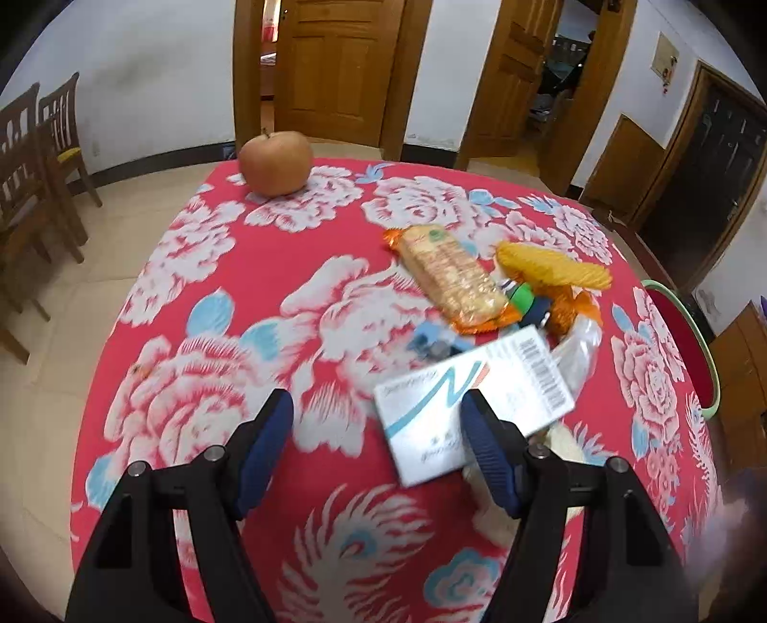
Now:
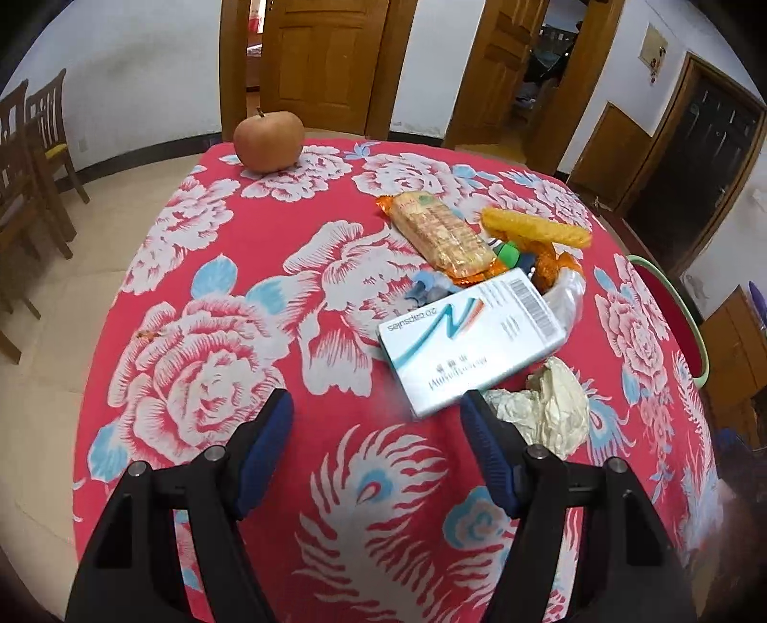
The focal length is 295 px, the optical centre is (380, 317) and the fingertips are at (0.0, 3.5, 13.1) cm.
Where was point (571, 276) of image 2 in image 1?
[587, 325]
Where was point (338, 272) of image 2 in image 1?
[338, 316]
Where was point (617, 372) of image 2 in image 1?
[627, 424]
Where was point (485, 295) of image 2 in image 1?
[493, 358]
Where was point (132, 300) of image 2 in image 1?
[129, 332]
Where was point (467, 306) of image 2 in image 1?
[471, 371]
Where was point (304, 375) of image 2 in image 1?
[294, 430]
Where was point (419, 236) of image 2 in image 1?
[427, 277]
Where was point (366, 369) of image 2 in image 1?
[358, 428]
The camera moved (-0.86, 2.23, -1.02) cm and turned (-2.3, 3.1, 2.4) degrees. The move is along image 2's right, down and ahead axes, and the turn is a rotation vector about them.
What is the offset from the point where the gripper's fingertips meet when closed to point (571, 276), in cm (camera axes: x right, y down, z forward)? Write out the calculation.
In image 1: (587, 325)
Lens distortion: too large to triangulate
Depth by eye ≈ 17.4 cm
Right of the camera ≈ 13.4 cm
Down from the camera ≈ -2.9 cm
From the fingertips = (right, down, depth) - fingertips = (13.4, -2.9, 17.4) - (0.0, 3.5, 13.1) = (13.4, -6.4, 4.3) cm
If I closed now, would that point be between the fingertips? no
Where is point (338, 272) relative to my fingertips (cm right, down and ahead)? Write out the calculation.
In image 1: (338, 316)
Lens distortion: small
Without the rotation = (338, 316) rotated by (2.3, -3.1, -2.4) degrees = (321, 306)
Parallax in y = 306 - 272 = 34 px
Pixels from centre = 306 - 317 = -11 px
Depth = (focal length · move down - pixels from centre · move ahead) / parallax = (295 · 2.23 - (-11) · (-1.02)) / 34 = (657.85 - 11.22) / 34 = 646.63 / 34 = 19.0 cm
Right of the camera = (x - centre x) · depth / focal length = (338 - 380) · 19.0 / 295 = -2.7 cm
Down from the camera = (y - centre y) · depth / focal length = (272 - 317) · 19.0 / 295 = -2.9 cm
From the fingertips = (right, down, depth) - fingertips = (-2.7, -2.9, 19.0) - (0.0, 3.5, 13.1) = (-2.7, -6.4, 5.9) cm
If I closed now, would that point be between the fingertips? no
